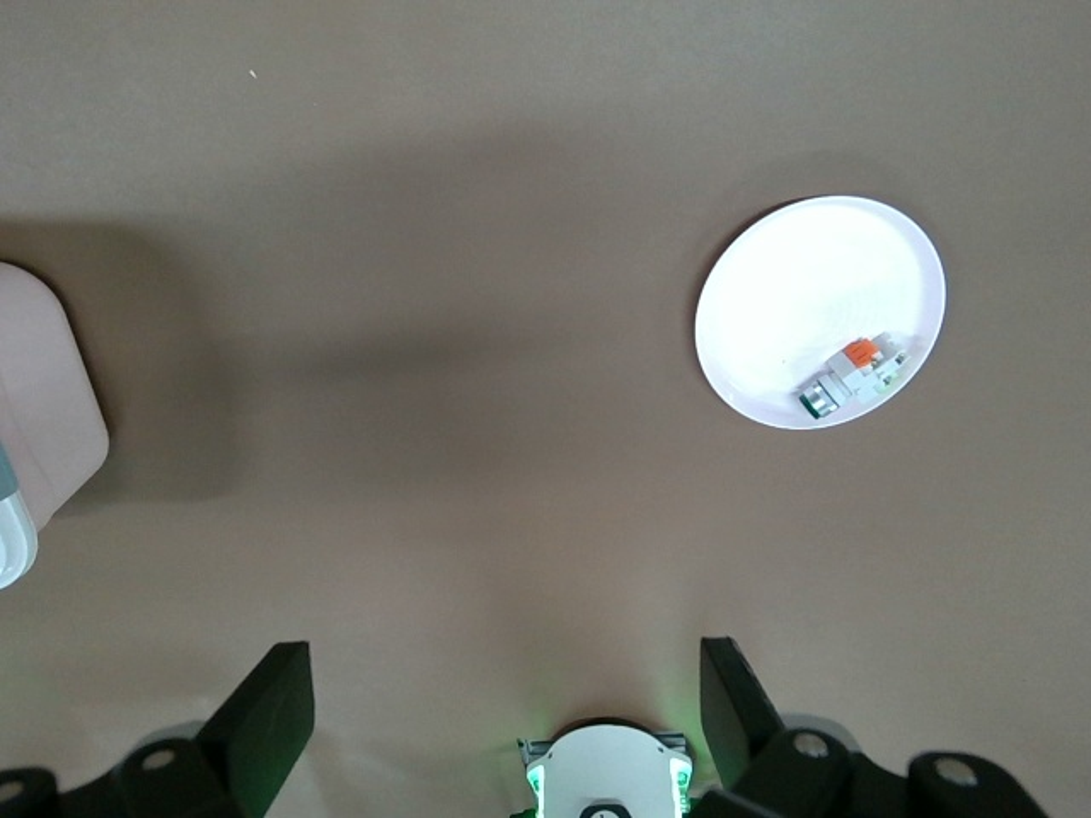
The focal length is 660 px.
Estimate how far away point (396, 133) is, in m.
0.466
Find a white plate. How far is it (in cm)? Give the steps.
Position in the image: (831, 271)
Edge pixels: (698, 312), (943, 312)
Size in pixels = 943 - 698 = 245 px
True size ~ 18.4 cm
Depth = focal length * true size / size in pixels = 660 * 18.4 / 245 = 49.6 cm
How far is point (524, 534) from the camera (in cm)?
61.7
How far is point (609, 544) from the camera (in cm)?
61.9
